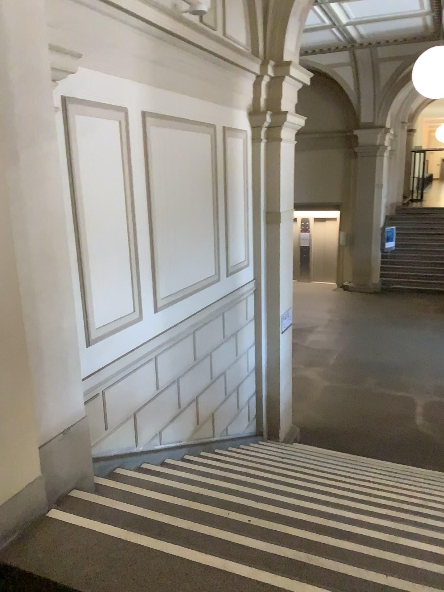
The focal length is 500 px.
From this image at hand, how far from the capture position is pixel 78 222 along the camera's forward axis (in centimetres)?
294

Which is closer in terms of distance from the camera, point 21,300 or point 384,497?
point 21,300

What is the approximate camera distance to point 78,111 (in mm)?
2861

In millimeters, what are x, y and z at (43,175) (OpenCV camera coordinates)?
(-821, -543, 2271)

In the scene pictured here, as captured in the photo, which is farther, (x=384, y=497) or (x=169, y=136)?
(x=169, y=136)

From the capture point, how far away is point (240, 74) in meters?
4.95

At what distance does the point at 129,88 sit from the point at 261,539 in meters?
2.81

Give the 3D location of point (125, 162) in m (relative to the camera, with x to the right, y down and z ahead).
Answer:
(-0.66, -0.89, 3.32)

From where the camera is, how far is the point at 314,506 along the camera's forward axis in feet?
9.92

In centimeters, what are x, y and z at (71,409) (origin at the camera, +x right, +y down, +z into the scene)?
(-79, 60, 260)

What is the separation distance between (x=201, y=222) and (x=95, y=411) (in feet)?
6.62

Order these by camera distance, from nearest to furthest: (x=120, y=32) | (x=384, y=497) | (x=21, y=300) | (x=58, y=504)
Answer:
(x=21, y=300)
(x=58, y=504)
(x=120, y=32)
(x=384, y=497)

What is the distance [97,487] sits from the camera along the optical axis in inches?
109

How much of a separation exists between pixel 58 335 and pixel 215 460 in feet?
6.99

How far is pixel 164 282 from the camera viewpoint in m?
3.94

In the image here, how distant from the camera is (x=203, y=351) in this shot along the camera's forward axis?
4730 mm

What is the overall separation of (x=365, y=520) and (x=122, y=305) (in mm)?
2032

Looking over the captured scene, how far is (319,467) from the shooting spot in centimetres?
440

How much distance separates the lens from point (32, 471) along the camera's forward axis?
7.00 feet

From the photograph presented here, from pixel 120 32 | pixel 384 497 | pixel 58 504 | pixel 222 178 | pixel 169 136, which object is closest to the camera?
pixel 58 504

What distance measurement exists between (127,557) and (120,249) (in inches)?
78.0

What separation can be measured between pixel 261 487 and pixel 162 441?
107cm

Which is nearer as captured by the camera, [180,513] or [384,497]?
[180,513]
